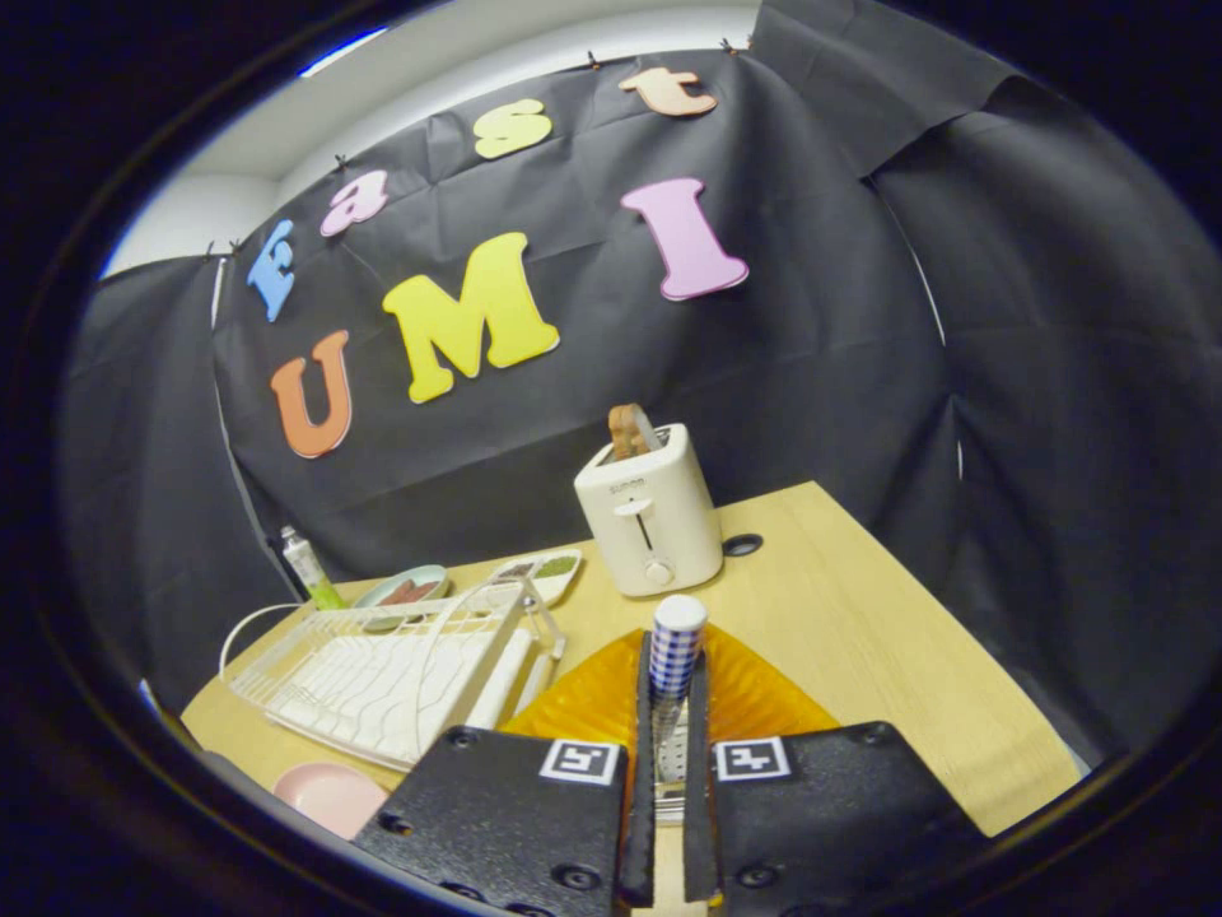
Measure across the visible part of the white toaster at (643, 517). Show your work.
True size ≈ 12.8 cm
Endpoints: (593, 536), (708, 493)
Apparent size = √((708 − 593)² + (536 − 493)²) = 123 px
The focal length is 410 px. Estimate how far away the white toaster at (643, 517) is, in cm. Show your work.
Depth = focal length × true size / apparent size = 410 × 12.8 / 123 = 42.7 cm
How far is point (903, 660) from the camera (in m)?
0.23
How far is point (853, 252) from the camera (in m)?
0.63
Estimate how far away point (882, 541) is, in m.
0.79
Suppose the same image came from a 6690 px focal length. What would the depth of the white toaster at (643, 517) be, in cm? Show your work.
Depth = focal length × true size / apparent size = 6690 × 12.8 / 123 = 696.2 cm
